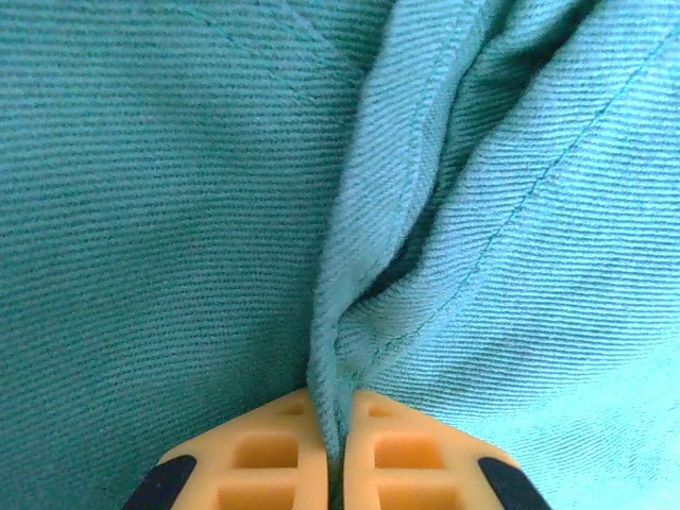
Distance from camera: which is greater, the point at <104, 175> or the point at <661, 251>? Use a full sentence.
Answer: Given the point at <104, 175> and the point at <661, 251>, the farther one from the lens is the point at <661, 251>.
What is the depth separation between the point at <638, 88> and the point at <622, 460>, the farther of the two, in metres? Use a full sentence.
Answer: Compared with the point at <638, 88>, the point at <622, 460> is farther from the lens by 0.052 meters.
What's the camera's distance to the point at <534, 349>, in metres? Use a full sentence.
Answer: The estimated depth of the point at <534, 349> from the camera is 0.096 meters.
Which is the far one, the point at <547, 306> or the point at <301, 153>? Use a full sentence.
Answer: Between the point at <547, 306> and the point at <301, 153>, the one lying at greater depth is the point at <547, 306>.
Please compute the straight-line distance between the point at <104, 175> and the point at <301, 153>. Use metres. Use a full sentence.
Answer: The distance from the point at <104, 175> to the point at <301, 153> is 0.033 meters.
